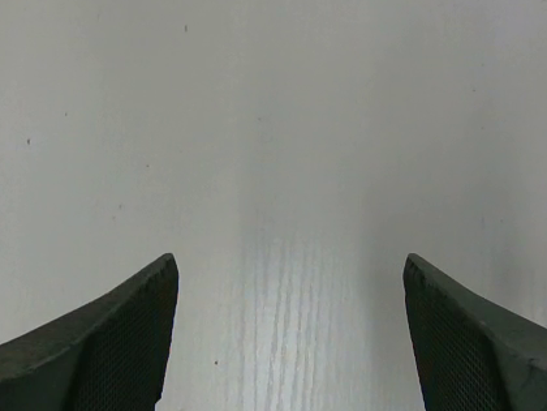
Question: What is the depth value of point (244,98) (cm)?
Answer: About 26.1 centimeters.

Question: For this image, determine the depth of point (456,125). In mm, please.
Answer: About 220 millimeters.

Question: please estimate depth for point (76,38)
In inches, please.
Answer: About 12.2 inches.

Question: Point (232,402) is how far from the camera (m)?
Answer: About 0.238 meters.

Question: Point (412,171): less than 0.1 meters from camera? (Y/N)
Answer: N.

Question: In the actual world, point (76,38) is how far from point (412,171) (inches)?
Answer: About 8.6 inches.

